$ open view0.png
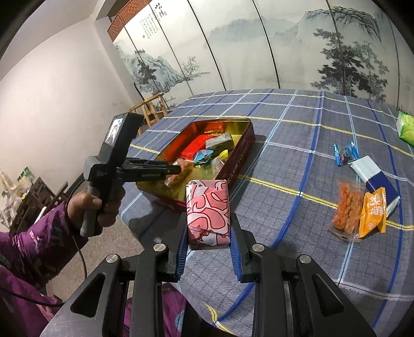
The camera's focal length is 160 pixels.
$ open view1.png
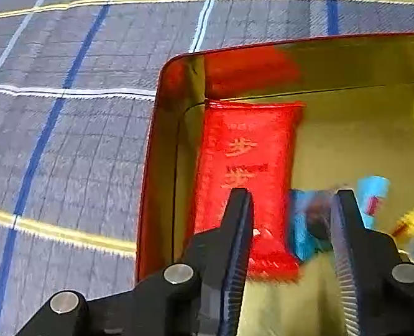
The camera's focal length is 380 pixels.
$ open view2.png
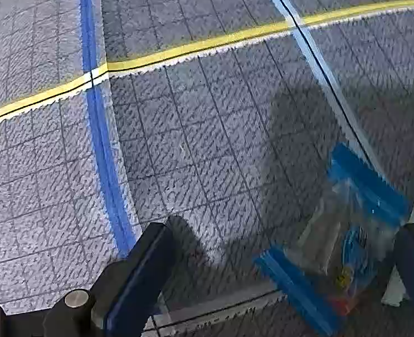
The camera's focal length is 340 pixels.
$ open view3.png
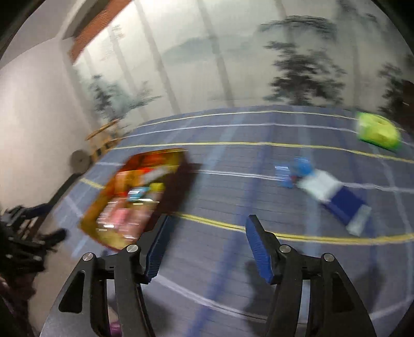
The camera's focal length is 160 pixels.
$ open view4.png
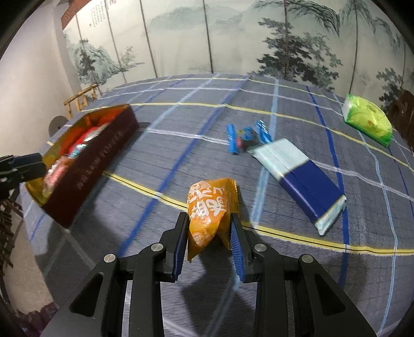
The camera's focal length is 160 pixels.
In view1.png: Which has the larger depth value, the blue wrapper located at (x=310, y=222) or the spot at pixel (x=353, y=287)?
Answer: the blue wrapper located at (x=310, y=222)
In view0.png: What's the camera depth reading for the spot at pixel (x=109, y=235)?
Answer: 1.212 metres
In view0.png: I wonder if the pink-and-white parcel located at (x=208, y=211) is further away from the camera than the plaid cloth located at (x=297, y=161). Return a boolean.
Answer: false
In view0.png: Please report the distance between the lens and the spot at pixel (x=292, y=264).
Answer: 0.064 metres
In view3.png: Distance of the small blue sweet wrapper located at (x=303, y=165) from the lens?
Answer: 0.243 metres
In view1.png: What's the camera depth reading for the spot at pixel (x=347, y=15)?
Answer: 0.265 metres
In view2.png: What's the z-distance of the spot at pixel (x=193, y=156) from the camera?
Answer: 0.138 metres
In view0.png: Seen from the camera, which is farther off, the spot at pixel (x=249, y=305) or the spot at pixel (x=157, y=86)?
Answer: the spot at pixel (x=157, y=86)
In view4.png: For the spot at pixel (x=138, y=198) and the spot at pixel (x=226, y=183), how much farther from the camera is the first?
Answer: 0.038 metres
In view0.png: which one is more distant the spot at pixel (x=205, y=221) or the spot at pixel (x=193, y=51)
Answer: the spot at pixel (x=193, y=51)
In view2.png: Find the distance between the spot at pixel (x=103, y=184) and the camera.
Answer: 0.137 metres
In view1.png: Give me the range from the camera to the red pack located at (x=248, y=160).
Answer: 0.208 metres
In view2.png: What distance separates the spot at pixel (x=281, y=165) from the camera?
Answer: 0.133 metres
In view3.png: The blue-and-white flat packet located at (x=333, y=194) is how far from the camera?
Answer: 0.182 metres
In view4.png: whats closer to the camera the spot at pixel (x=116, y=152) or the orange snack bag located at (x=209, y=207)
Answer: the orange snack bag located at (x=209, y=207)
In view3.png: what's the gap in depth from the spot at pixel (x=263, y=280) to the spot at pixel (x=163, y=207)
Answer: 0.085 metres
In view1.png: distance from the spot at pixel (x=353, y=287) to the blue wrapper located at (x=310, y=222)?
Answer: 0.111 metres
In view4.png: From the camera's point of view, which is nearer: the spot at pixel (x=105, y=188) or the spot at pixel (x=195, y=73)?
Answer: the spot at pixel (x=105, y=188)
